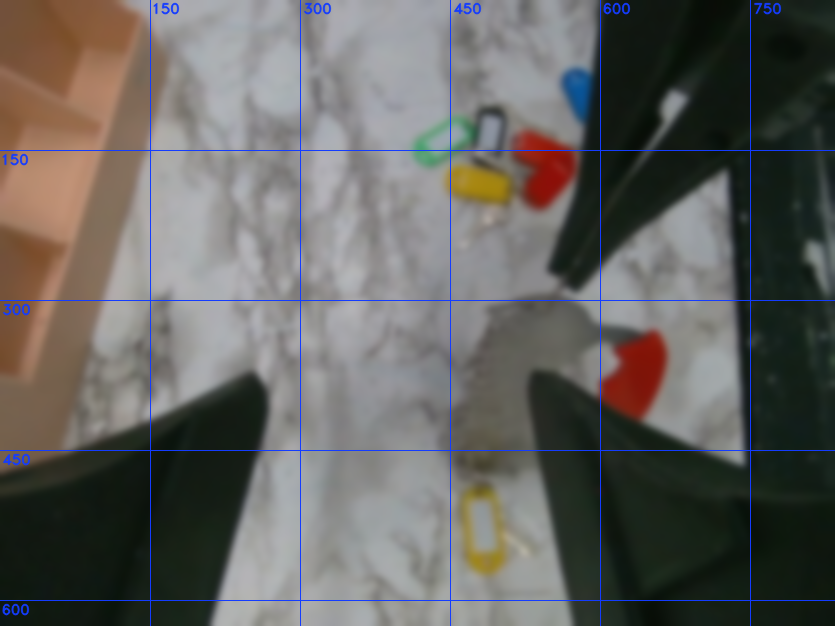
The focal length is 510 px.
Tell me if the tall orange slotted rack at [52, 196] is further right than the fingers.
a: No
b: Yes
a
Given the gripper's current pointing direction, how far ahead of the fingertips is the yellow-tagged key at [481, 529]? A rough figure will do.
16 millimetres
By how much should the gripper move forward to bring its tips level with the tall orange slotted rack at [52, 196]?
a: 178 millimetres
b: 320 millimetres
a
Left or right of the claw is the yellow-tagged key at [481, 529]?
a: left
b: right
b
